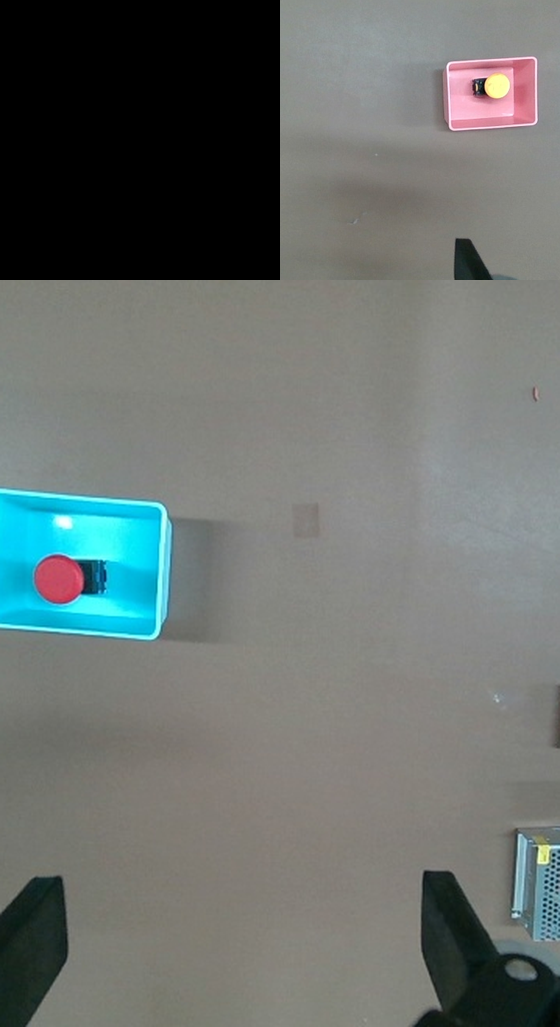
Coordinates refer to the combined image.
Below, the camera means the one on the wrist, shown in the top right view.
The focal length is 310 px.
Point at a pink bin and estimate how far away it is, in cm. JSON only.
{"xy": [490, 62], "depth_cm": 50.6}
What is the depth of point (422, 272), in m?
0.60
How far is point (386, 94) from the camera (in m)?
0.55
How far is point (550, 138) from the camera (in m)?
0.57
